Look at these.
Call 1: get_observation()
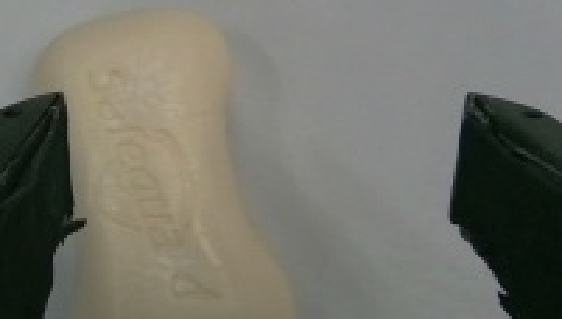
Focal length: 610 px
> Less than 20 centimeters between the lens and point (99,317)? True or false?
True.
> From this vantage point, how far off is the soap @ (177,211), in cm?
It's about 13.2 centimeters away.
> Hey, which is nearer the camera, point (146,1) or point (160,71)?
Point (160,71) is closer.
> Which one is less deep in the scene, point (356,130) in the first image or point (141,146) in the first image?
Point (141,146) in the first image is closer.
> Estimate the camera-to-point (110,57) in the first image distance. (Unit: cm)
The camera is 13.8 centimeters from point (110,57) in the first image.
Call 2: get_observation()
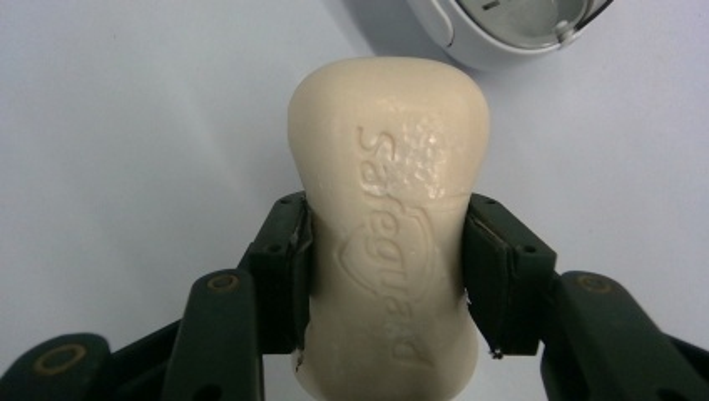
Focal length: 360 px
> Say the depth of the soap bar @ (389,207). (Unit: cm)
About 7.0 centimeters.
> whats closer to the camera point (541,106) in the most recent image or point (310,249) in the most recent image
Point (310,249) in the most recent image, I think.
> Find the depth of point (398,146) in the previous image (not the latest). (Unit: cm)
Point (398,146) in the previous image (not the latest) sits about 17.3 centimeters away.
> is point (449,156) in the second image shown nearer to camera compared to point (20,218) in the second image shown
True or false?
True.
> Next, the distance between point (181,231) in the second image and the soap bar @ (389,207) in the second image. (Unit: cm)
They're about 13.5 centimeters apart.
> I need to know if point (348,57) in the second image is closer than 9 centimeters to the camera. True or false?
False.
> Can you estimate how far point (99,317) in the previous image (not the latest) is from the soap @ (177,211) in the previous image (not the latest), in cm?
Straight line: 2.8 centimeters.
